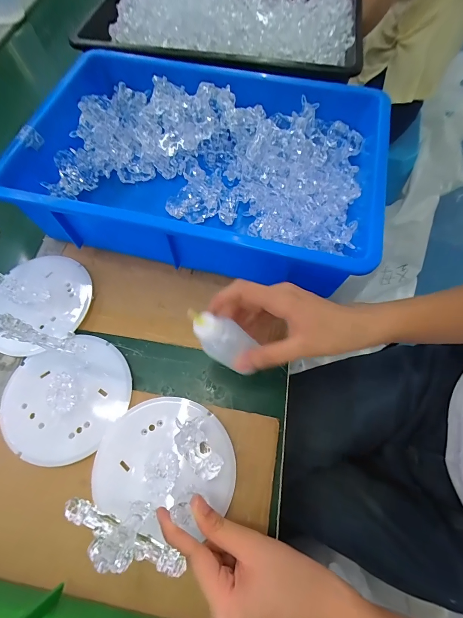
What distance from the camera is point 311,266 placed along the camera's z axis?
0.906ft

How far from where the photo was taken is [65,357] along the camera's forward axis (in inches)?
12.33

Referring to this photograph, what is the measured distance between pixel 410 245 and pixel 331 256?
805 millimetres

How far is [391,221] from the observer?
0.876m

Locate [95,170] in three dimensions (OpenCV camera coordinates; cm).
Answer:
(-18.8, -19.0, 40.4)

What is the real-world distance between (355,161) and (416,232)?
0.657 metres

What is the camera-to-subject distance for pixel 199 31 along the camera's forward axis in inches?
16.83

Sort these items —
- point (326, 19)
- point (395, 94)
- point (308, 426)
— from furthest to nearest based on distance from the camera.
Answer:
1. point (395, 94)
2. point (326, 19)
3. point (308, 426)

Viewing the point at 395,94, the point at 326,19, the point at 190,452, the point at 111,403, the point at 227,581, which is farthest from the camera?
the point at 395,94

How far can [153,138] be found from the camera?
0.398 m

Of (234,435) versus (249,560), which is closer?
(249,560)

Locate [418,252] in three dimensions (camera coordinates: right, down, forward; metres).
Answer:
(0.588, -0.176, 0.931)

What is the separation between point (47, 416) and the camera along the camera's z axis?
0.290m

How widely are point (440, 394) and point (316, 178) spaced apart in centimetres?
32.0

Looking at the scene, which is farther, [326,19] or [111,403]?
[326,19]

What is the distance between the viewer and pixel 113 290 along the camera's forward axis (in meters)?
0.354

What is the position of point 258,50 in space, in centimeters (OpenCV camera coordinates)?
(3.7, -36.0, 41.8)

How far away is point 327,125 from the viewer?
400mm

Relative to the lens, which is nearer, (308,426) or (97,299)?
(97,299)

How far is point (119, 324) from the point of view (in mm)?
339

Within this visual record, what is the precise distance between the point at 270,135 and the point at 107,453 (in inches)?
16.13

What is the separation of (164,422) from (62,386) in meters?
0.109

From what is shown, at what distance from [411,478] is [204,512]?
0.985 feet
